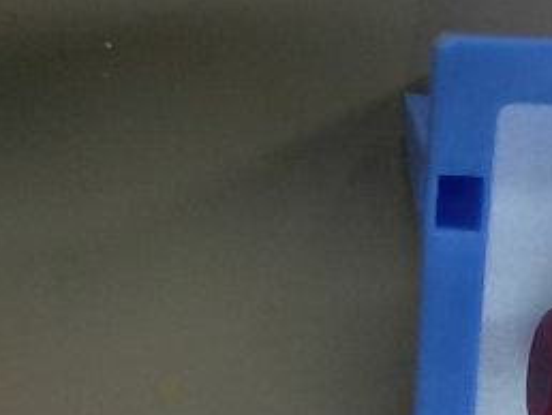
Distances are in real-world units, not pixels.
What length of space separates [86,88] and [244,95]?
5.1 centimetres

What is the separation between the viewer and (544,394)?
27.0cm

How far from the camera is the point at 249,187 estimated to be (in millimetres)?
325

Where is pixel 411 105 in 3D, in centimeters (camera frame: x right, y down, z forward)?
(4.3, -3.2, 31.0)

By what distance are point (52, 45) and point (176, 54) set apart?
1.58 inches

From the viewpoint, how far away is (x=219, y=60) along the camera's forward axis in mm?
319

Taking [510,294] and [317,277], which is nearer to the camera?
[510,294]

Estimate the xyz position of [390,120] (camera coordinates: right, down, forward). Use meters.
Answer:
(0.037, -0.028, 0.316)

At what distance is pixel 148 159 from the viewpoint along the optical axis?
0.327 metres

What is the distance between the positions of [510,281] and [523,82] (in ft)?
0.437

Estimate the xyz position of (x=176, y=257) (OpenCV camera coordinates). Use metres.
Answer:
(-0.033, 0.017, 0.332)

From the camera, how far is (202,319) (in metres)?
0.335

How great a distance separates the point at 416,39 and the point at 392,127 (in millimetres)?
28

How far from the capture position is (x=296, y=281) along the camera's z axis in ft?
1.081

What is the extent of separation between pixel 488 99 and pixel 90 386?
21.3 centimetres

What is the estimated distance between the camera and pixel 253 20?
31.5 centimetres

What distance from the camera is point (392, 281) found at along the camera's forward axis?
0.326m

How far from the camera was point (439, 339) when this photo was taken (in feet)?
0.601

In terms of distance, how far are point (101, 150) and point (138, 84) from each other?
0.025m
